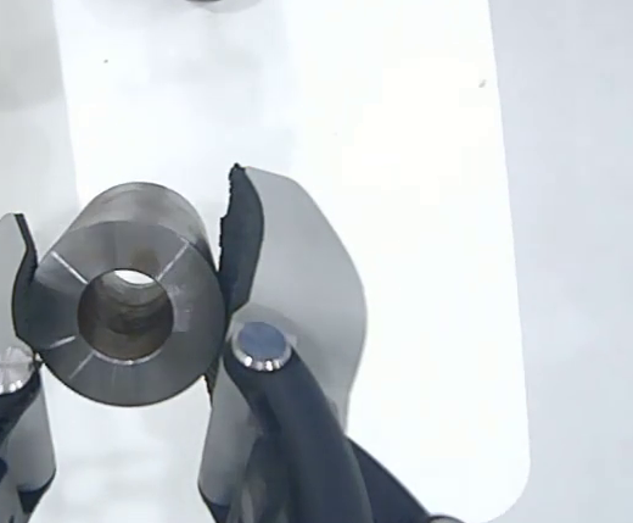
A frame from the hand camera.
**Report the depth value at the steel sleeve at pixel 132,318. A rough figure will do. Write numbers in words.**
ten centimetres

**How far is the bench at pixel 349,123 located from the steel sleeve at pixel 132,318? A rough figure will do. Write numbers in words.**
twenty centimetres

**Do you think the surface at 262,64 or the surface at 593,418 is closer to the camera?**
the surface at 262,64

**what is distance between the surface at 144,469 and the surface at 251,127
A rough figure will do. Write numbers in words.**
seventeen centimetres

